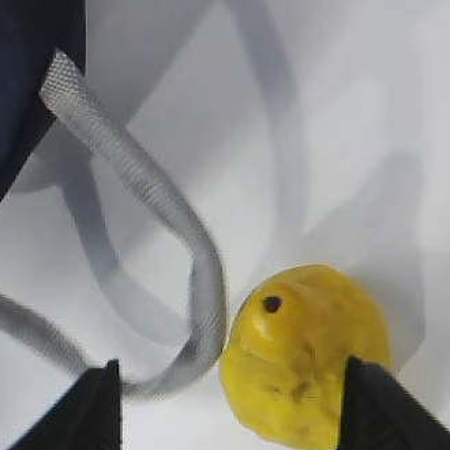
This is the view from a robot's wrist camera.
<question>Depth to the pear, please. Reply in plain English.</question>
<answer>Close to 24.3 cm.</answer>
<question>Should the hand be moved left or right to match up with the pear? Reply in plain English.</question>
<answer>Right.</answer>
